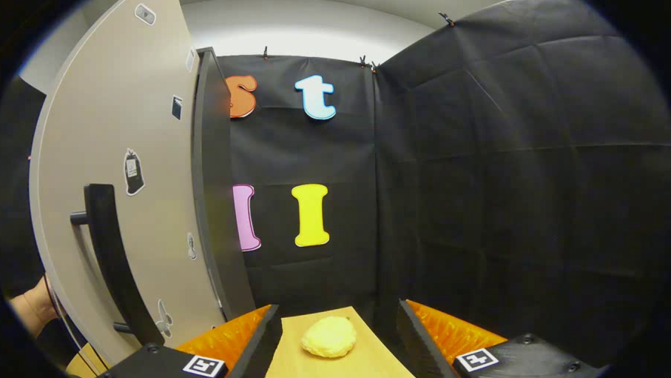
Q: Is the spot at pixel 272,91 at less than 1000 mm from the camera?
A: yes
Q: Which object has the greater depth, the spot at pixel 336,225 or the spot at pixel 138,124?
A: spot at pixel 336,225
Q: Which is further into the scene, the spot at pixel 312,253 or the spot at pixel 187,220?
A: spot at pixel 312,253
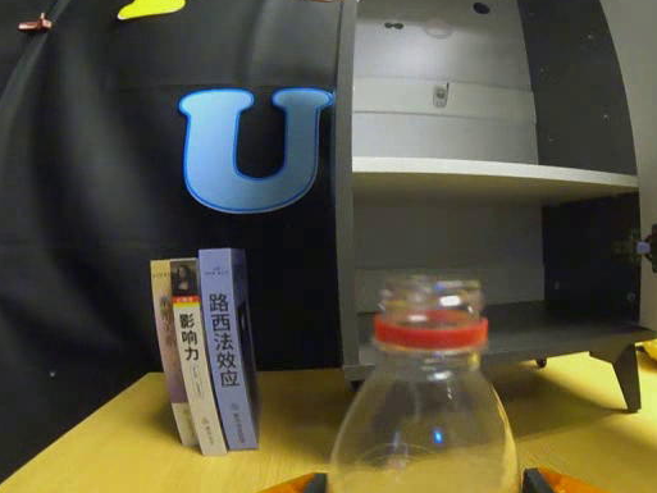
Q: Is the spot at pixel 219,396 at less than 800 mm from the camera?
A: yes
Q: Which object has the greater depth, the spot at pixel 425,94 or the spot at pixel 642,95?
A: spot at pixel 425,94
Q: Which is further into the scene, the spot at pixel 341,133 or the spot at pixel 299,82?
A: spot at pixel 299,82
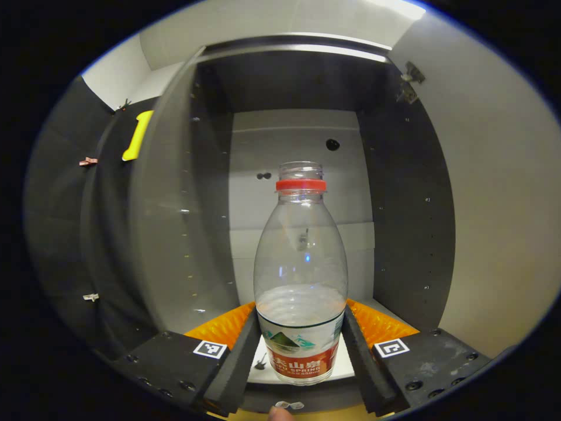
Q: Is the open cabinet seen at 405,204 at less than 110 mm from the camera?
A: no
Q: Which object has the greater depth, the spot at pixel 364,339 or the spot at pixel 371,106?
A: spot at pixel 371,106
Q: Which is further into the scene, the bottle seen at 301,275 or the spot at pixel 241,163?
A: spot at pixel 241,163
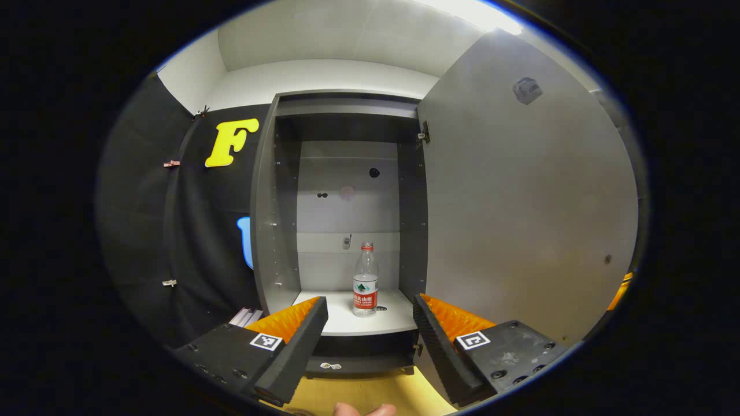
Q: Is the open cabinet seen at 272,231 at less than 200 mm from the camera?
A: no
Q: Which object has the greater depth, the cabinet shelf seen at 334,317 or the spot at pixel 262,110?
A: spot at pixel 262,110
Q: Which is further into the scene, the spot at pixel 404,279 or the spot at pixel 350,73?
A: spot at pixel 350,73
